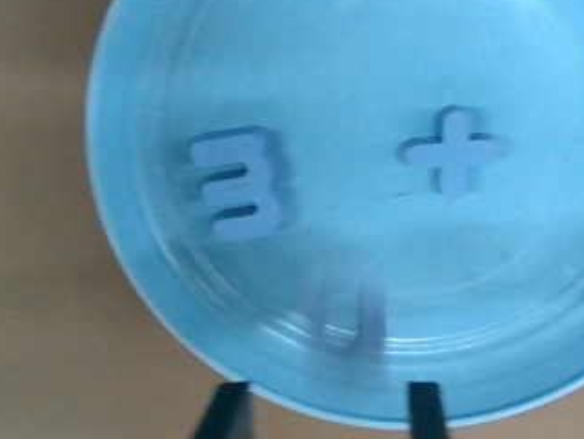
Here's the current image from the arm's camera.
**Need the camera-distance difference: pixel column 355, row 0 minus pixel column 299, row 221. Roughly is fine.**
-3 cm

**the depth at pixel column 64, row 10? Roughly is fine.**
22 cm

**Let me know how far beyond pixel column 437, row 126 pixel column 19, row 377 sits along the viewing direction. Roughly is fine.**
6 cm

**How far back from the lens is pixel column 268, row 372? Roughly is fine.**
25 cm

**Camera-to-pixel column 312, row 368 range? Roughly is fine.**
25 cm

